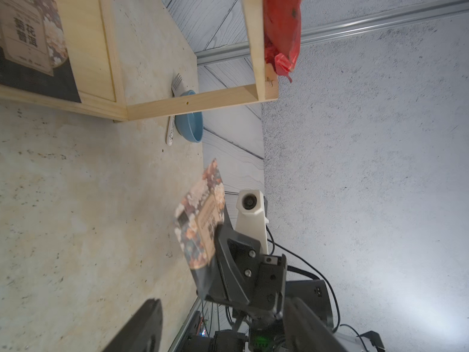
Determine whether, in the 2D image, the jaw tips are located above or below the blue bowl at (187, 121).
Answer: below
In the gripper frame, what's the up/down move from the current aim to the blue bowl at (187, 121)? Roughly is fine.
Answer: 11 mm up
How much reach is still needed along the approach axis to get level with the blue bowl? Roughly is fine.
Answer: 415 mm
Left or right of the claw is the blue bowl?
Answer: left
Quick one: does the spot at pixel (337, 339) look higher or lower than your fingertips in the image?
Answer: lower
